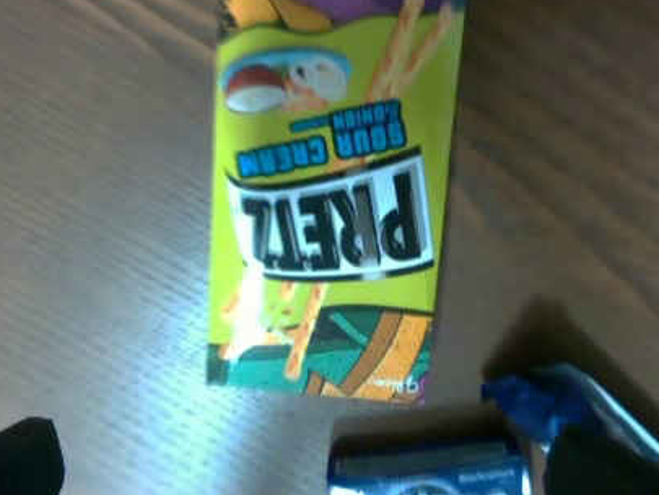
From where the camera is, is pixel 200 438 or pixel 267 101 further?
pixel 200 438

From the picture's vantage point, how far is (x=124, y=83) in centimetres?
19.2

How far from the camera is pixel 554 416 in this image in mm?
190

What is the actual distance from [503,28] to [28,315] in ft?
0.706

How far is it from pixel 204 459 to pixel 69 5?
0.190 metres

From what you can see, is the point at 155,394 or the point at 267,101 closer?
the point at 267,101

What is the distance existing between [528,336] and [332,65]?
0.421ft

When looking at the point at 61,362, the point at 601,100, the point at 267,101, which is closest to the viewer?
the point at 267,101

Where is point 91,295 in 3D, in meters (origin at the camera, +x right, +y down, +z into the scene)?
(-0.098, 0.020, 0.212)

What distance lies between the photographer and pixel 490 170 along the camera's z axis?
0.197 m

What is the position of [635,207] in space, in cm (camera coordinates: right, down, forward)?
(11.1, -1.4, 19.9)

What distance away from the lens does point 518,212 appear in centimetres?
20.0

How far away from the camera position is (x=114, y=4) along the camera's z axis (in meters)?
0.186

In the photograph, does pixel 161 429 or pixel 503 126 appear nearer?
pixel 503 126

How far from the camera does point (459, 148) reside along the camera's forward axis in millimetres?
195

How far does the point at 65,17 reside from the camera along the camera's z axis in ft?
0.615

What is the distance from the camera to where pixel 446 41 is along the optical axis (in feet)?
0.526

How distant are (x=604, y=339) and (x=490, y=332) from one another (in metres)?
0.044

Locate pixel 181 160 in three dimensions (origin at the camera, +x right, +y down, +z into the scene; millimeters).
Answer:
(-56, -33, 198)

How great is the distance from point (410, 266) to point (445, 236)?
36 mm

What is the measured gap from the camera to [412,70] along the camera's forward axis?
161 millimetres

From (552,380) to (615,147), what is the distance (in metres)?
0.086

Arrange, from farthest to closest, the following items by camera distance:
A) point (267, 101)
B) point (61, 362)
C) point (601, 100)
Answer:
point (61, 362) > point (601, 100) > point (267, 101)
